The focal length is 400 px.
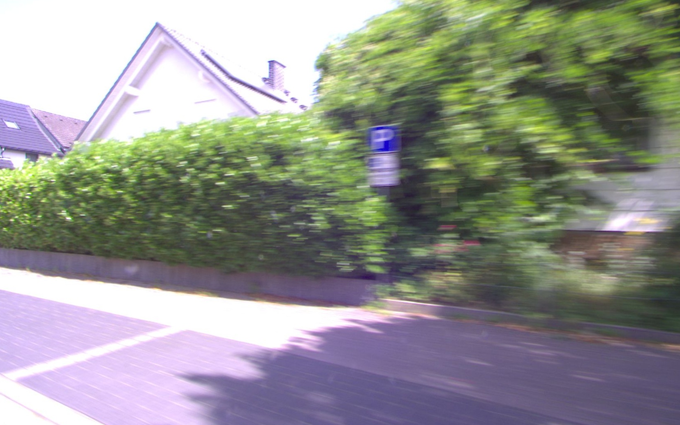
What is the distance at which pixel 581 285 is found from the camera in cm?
621

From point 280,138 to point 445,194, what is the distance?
2.77 m

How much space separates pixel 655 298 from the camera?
510cm

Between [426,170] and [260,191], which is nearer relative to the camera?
[426,170]

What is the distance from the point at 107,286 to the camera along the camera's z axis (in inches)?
325

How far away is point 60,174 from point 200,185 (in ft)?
14.5

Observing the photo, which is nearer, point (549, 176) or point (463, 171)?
point (463, 171)

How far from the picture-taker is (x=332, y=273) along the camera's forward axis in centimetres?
641

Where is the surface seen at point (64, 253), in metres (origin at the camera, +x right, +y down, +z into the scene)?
(-7.10, 1.03, 10.30)

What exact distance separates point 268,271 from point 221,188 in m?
1.63

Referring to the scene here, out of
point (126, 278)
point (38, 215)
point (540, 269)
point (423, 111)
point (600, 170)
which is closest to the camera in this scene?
point (540, 269)

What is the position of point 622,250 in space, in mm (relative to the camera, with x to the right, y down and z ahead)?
(4790, 628, 6931)

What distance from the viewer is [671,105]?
5.38 meters

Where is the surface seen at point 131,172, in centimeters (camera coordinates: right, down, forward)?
(-417, -77, 800)

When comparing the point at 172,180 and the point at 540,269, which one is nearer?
the point at 540,269

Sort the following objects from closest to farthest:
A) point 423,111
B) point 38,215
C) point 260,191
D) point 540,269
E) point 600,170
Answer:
1. point 540,269
2. point 423,111
3. point 260,191
4. point 600,170
5. point 38,215

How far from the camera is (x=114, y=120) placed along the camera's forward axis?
1742 cm

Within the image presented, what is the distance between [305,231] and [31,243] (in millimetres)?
8907

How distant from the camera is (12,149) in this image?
27.2 metres

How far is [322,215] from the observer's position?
20.2 ft

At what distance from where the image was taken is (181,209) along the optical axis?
7487mm

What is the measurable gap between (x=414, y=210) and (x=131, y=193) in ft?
18.2

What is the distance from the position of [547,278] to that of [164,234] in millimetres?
6807
